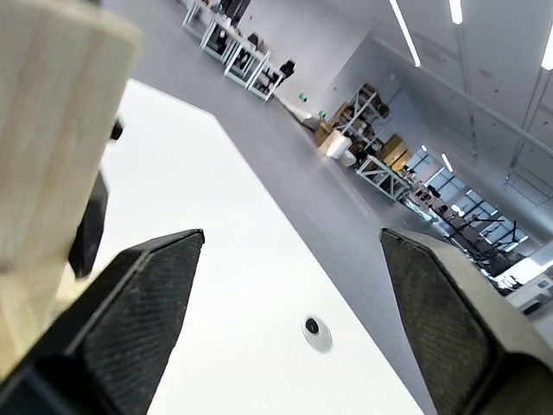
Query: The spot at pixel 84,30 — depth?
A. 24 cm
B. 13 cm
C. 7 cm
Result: C
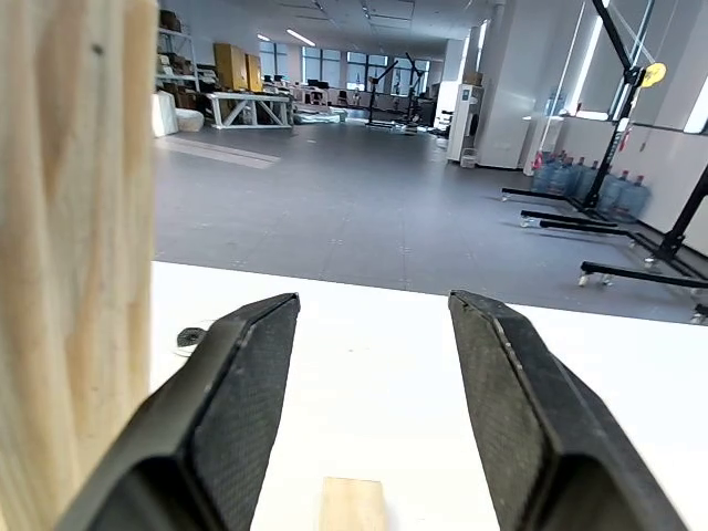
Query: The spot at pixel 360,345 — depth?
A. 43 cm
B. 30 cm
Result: B
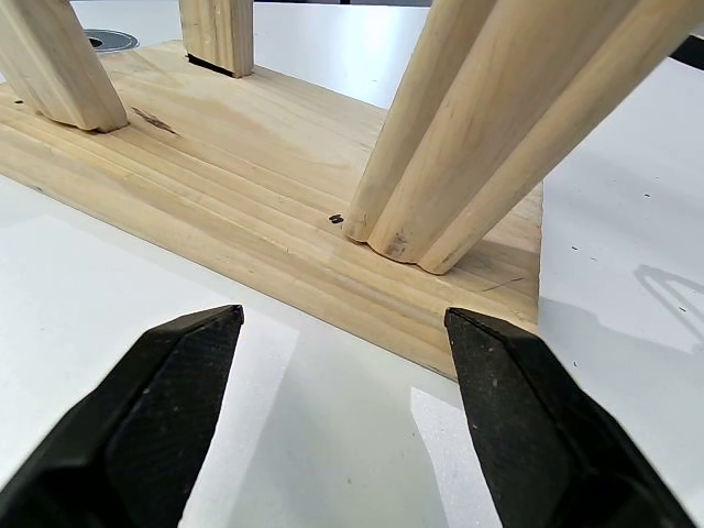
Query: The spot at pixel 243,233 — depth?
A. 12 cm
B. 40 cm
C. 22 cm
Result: A
